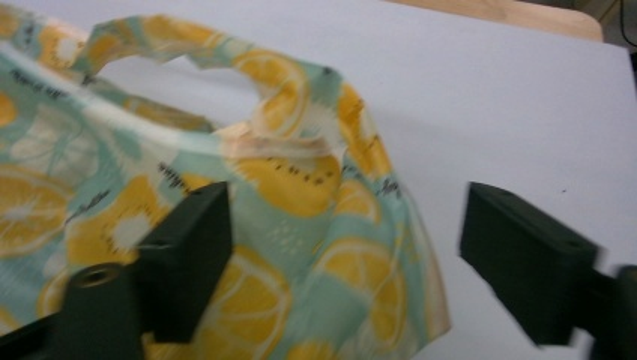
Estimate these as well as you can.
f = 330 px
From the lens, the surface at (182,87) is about 0.266 metres away.
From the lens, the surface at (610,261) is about 0.191 metres away.
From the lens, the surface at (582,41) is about 0.292 metres away.
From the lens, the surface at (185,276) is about 0.069 metres away.
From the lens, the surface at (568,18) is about 0.336 metres away.
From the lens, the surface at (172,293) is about 0.067 metres away.
